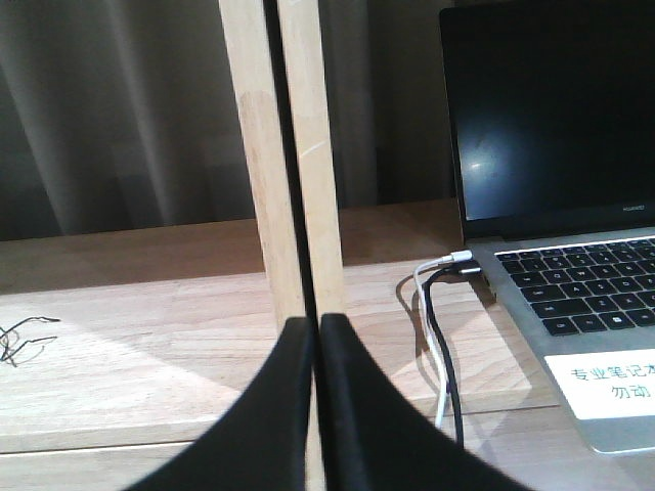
**Question:** Give me the range from the camera to pixel 262,315.
**Answer:** around 16.3 inches

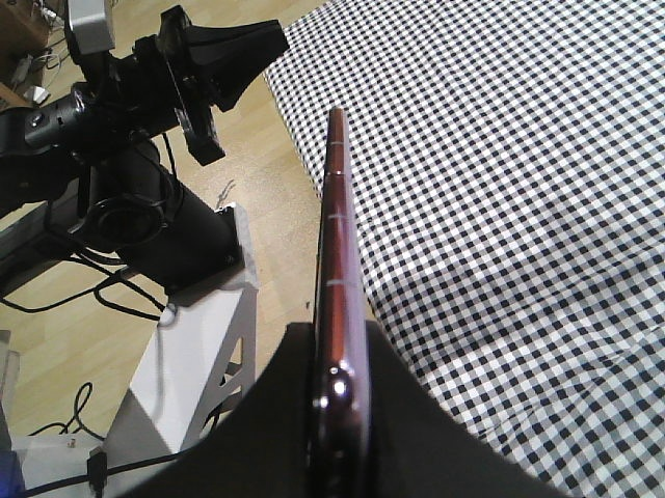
**Question:** Give me the range from the camera to pixel 552,333.
**Answer:** around 25.9 inches

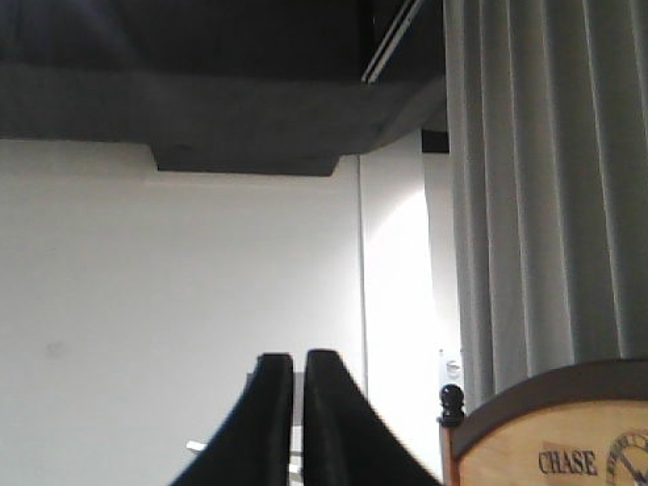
**Question:** Give me the range from the camera to pixel 569,54.
**Answer:** around 54.4 inches

